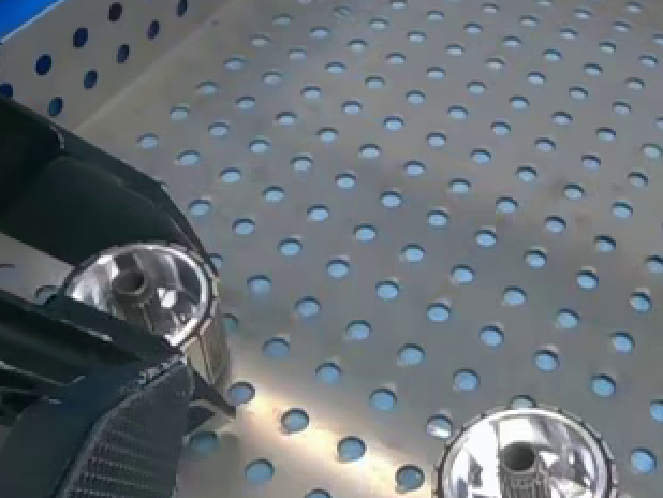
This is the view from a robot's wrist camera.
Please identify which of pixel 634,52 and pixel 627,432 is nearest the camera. pixel 627,432
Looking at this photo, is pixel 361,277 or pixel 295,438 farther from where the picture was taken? pixel 361,277
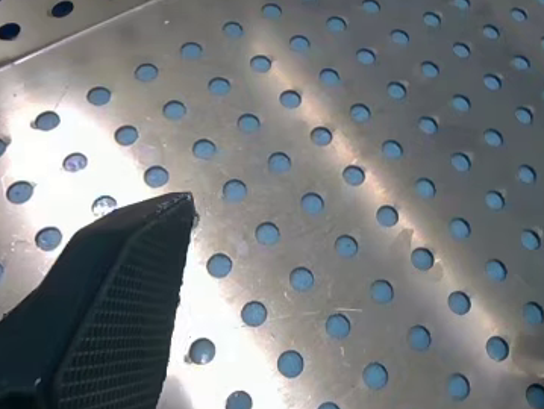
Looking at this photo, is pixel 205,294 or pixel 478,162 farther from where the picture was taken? pixel 478,162
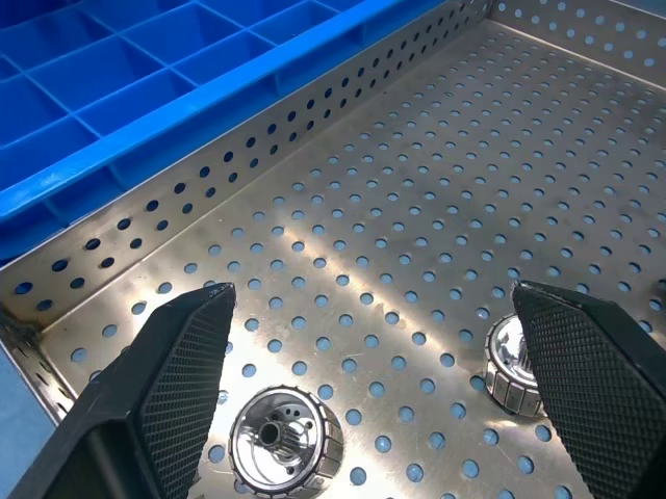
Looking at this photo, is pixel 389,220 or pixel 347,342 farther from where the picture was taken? pixel 389,220
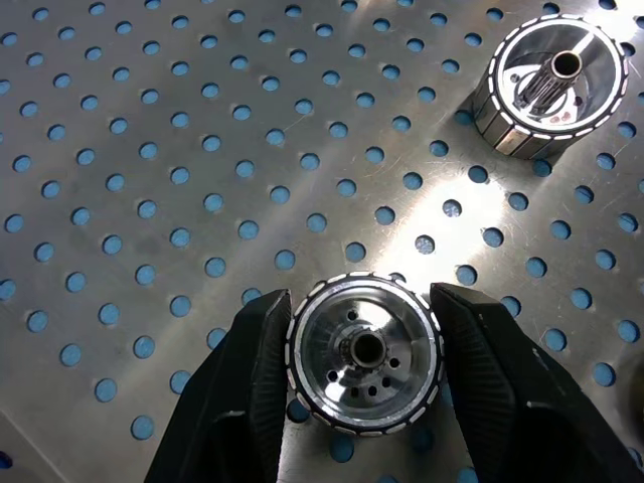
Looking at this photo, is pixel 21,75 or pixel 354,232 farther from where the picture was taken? pixel 21,75
